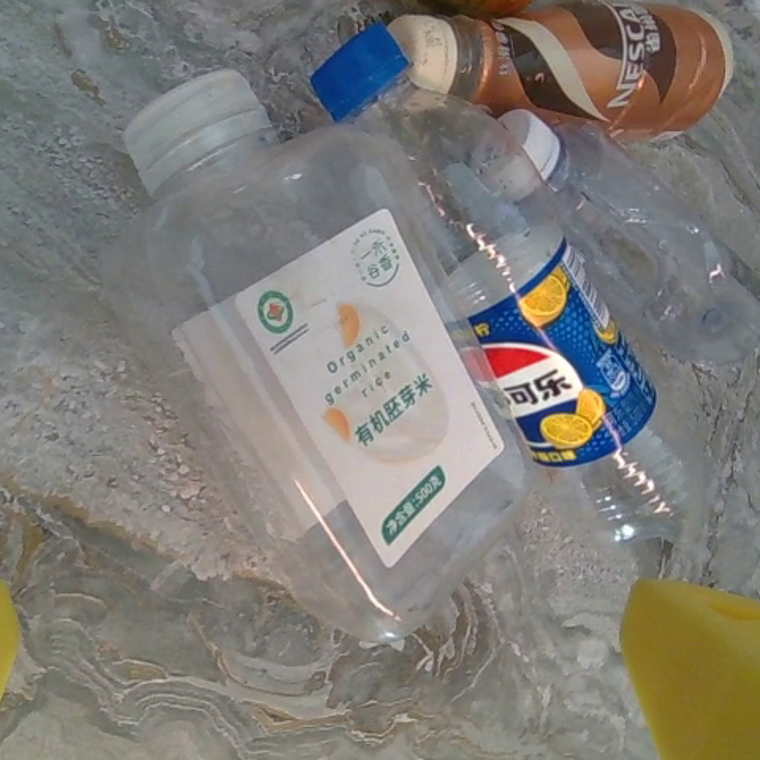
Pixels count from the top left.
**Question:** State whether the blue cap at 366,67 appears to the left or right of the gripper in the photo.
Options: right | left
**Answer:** right

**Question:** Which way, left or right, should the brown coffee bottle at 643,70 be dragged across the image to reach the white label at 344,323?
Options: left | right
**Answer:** left

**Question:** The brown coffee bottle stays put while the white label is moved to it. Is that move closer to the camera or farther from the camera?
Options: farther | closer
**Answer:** farther

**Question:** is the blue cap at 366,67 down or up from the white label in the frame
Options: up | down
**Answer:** up

